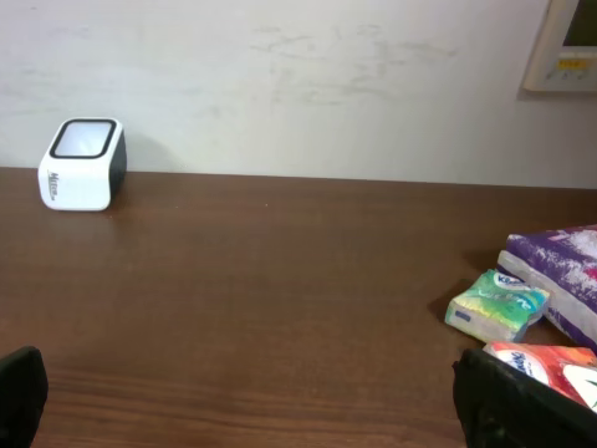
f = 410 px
**Measured only along the gripper's pointing direction, how far away from the fingertips is the teal wipes packet?**
190 millimeters

**left or right of the jaws: the teal wipes packet**
right

